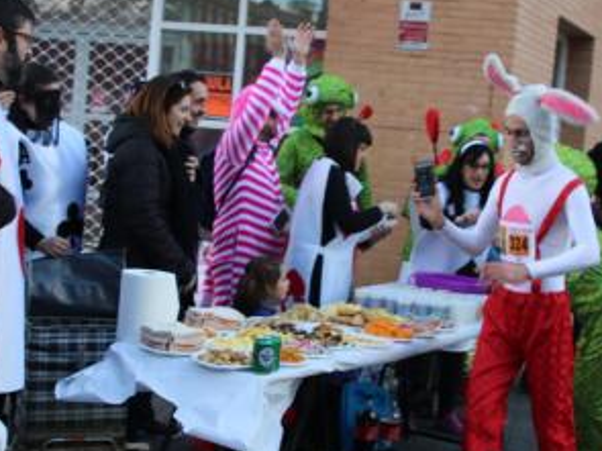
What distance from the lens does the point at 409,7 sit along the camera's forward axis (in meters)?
9.22

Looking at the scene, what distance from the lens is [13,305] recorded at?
4163mm

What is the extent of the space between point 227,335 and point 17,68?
140 cm

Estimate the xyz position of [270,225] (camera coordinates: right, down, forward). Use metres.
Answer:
(-0.17, 0.00, 6.26)

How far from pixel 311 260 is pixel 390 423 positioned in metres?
1.04

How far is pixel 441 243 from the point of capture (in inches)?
278

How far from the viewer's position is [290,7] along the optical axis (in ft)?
32.3

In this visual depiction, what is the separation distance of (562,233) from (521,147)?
1.39 feet

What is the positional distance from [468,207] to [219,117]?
3.42 m

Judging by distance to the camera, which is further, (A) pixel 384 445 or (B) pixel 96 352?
(A) pixel 384 445

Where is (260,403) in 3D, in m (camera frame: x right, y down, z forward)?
(-0.15, 0.65, 4.00)

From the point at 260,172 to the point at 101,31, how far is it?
4617 millimetres

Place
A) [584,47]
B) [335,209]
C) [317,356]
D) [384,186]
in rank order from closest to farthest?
[317,356]
[335,209]
[384,186]
[584,47]

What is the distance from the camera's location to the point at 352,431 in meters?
6.28

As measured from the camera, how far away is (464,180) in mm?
7258

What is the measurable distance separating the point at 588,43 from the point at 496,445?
26.8 feet

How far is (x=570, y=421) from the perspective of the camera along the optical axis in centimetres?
494

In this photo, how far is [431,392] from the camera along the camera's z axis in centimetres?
765

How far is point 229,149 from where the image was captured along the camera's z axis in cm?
621

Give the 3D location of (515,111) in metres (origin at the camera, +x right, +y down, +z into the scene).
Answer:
(0.95, -0.51, 4.90)

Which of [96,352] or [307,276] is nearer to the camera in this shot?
[96,352]

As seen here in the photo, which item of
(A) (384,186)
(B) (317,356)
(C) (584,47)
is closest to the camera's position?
(B) (317,356)

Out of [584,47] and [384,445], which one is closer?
[384,445]
